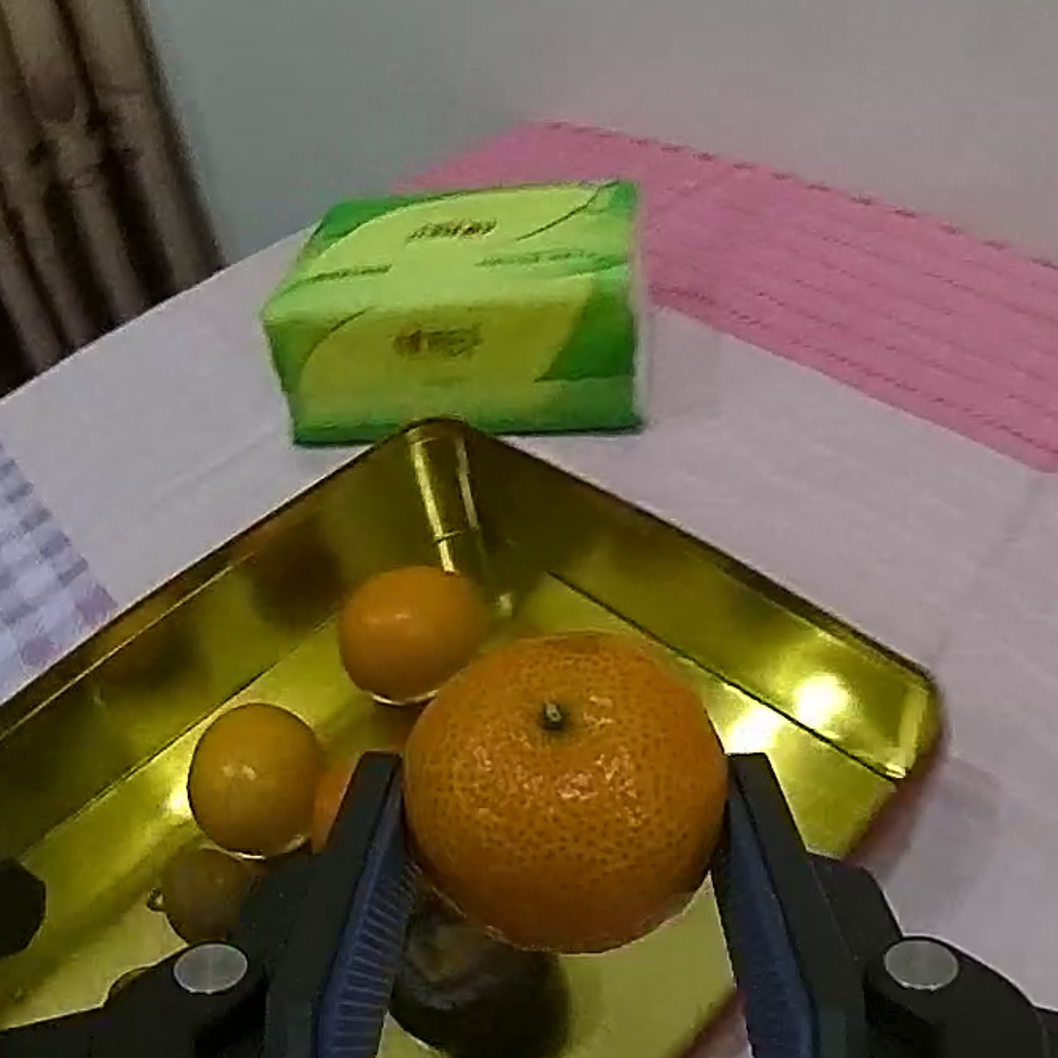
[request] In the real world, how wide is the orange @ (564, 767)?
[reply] 3.5 cm.
